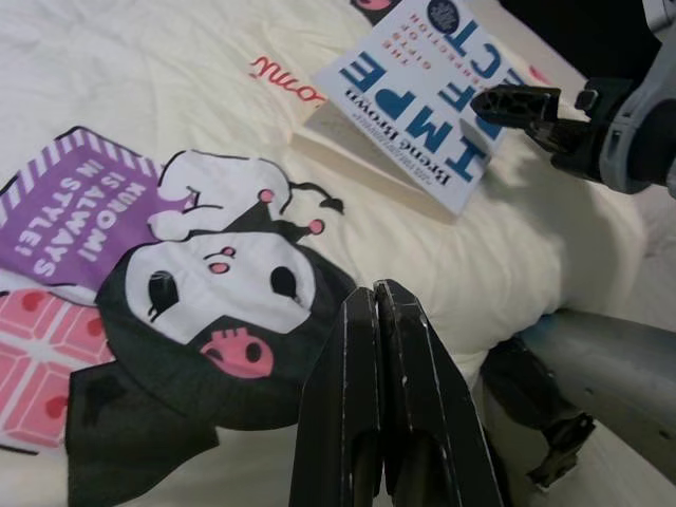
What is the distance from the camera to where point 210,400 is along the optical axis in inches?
8.17

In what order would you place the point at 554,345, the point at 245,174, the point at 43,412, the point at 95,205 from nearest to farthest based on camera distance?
the point at 43,412 < the point at 95,205 < the point at 245,174 < the point at 554,345

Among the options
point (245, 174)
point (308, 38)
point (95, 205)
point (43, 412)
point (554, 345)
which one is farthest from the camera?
point (308, 38)

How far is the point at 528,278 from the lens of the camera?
1.033 feet

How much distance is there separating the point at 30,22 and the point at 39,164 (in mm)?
149

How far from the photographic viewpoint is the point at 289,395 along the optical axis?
22.2 cm

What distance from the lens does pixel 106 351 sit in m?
0.198

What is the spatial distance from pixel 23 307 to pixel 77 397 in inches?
1.86

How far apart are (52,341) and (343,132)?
0.743 feet

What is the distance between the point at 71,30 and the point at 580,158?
372mm

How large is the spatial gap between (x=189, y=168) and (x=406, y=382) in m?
0.236

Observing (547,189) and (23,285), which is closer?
(23,285)

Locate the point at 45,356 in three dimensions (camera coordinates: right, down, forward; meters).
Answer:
(-0.130, 0.046, 0.189)

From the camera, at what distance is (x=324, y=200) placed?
0.286m

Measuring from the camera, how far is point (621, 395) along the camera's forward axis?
11.23 inches

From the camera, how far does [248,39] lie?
37.5 centimetres

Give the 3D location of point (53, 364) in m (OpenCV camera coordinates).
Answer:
(-0.127, 0.050, 0.188)

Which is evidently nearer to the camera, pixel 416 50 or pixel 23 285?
pixel 23 285

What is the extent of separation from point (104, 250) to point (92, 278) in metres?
0.016

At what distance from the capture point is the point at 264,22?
0.395m

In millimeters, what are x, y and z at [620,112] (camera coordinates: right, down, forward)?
(161, -81, 249)

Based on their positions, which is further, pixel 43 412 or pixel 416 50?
pixel 416 50

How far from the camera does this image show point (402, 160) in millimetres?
298
